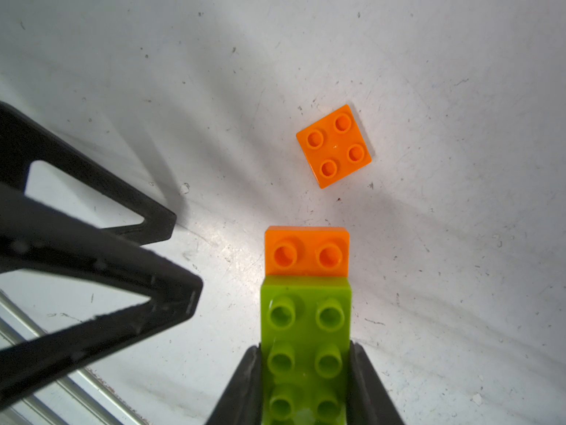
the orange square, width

~3 centimetres.

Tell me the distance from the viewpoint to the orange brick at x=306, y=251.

~9 centimetres.

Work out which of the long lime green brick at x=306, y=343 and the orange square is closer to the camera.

The long lime green brick.

